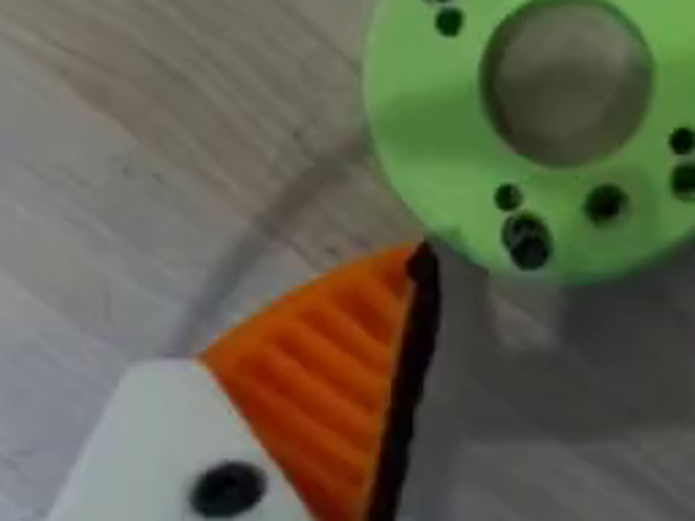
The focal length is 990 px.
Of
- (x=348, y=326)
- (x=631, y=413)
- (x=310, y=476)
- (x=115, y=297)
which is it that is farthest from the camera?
(x=115, y=297)

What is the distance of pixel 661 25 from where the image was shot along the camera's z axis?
7.90 inches

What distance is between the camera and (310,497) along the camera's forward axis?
0.500ft

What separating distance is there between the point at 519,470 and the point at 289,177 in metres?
0.089

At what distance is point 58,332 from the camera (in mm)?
258

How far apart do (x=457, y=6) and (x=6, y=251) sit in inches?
4.86

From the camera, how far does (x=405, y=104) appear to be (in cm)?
21.6

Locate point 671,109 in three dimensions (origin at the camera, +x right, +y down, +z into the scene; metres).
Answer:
(0.068, -0.032, 0.202)

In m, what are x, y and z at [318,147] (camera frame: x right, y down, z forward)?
(-0.006, -0.026, 0.239)

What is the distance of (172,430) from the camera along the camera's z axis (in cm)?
15.8

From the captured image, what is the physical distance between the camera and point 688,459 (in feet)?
0.748

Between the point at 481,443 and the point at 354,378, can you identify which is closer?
the point at 354,378

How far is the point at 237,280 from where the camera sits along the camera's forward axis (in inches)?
9.72

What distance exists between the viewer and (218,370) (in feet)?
0.575

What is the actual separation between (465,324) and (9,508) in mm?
120

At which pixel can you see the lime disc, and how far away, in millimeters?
(560,69), 222 millimeters

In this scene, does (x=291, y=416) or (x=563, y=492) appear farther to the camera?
(x=563, y=492)

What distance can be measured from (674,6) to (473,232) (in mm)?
64
